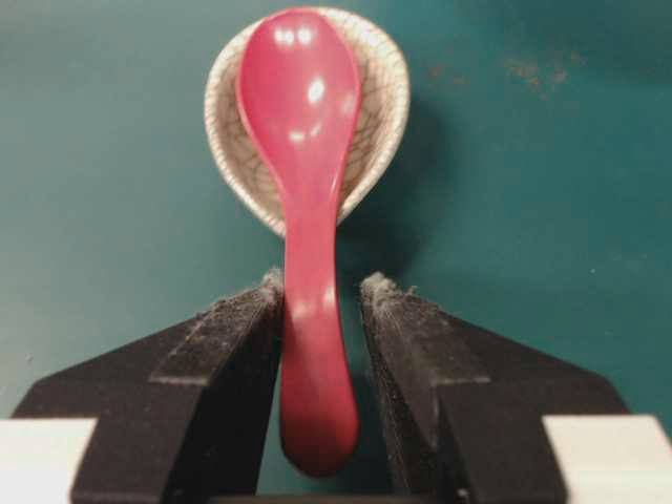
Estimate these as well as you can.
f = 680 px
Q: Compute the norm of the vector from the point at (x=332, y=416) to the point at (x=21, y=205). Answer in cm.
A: Roughly 12.7cm.
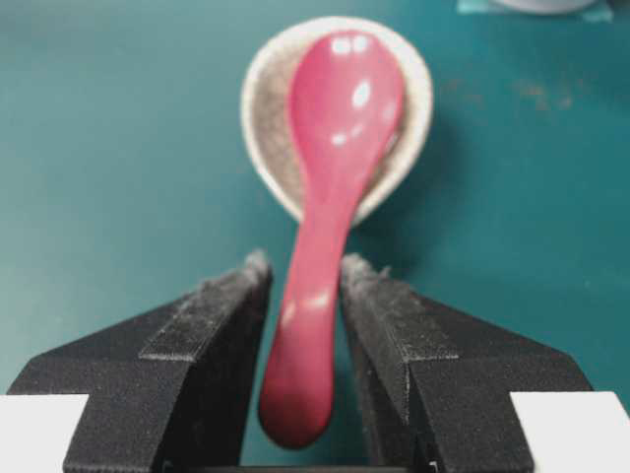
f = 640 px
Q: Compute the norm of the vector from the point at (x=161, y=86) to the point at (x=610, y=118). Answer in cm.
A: Roughly 17.0cm.
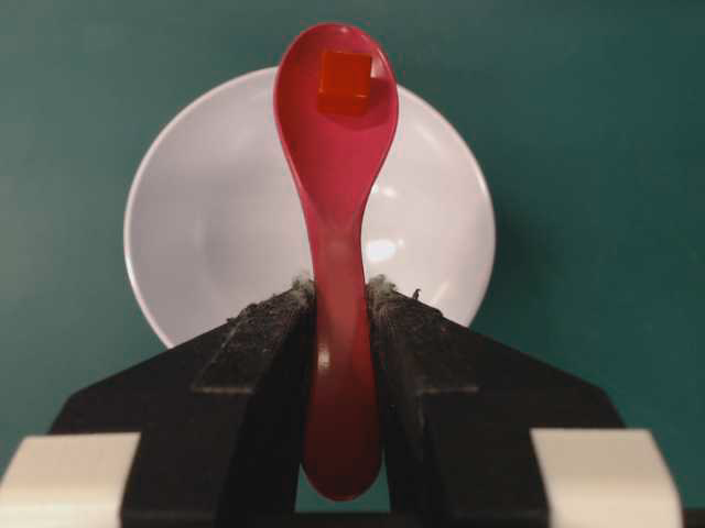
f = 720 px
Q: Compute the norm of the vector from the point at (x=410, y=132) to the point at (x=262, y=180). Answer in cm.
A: Roughly 7.6cm.
